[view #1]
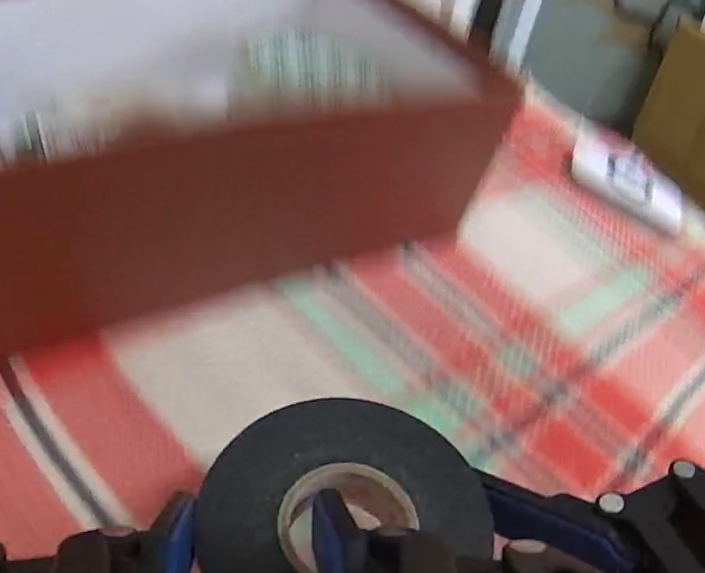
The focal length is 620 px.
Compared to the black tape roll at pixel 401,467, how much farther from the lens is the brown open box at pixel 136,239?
About 5.3 cm.
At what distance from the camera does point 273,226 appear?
About 25.1 cm.
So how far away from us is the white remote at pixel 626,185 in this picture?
About 43.9 cm.
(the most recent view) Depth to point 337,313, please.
About 28.4 cm.
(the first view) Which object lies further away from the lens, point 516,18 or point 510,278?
Point 516,18.
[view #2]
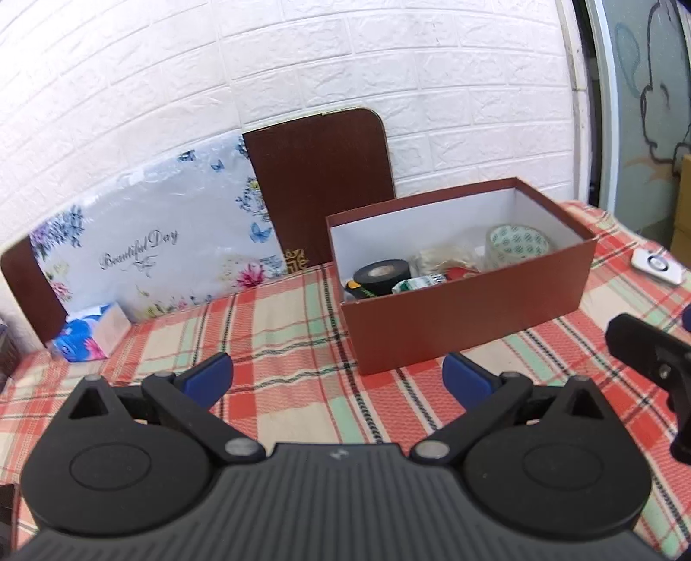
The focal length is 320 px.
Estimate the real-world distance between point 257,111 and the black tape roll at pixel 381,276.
About 31.4 cm.
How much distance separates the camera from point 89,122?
About 37.5 cm.
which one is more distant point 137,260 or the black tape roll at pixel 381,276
Point 137,260.
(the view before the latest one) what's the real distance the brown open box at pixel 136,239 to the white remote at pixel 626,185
About 37.2 cm.
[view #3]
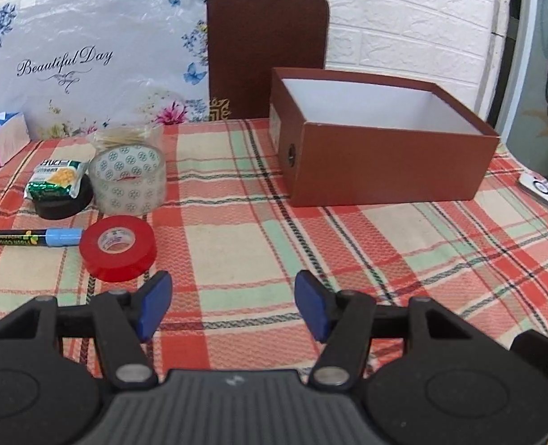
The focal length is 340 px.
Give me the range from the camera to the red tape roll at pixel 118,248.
About 27.7 cm.
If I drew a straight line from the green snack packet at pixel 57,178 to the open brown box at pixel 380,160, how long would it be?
About 35.4 cm.
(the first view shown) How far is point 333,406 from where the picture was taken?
About 16.6 cm.
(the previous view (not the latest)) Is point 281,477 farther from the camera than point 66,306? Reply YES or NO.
NO.
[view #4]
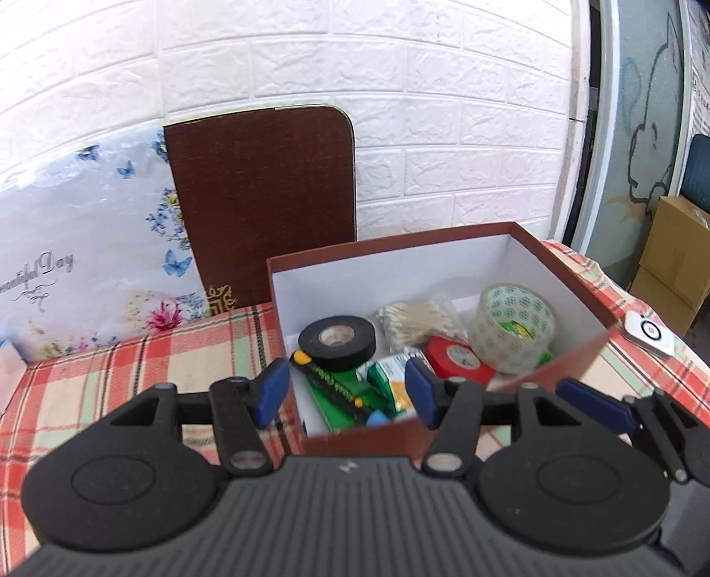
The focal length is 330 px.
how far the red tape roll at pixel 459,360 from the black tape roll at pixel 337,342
About 11.9 cm.
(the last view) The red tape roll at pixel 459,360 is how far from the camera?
About 29.3 cm.
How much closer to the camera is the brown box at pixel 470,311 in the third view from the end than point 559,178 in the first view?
15.3 cm.
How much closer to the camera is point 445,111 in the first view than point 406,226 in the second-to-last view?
11.8 cm.
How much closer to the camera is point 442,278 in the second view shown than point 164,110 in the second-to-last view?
15.5 cm.
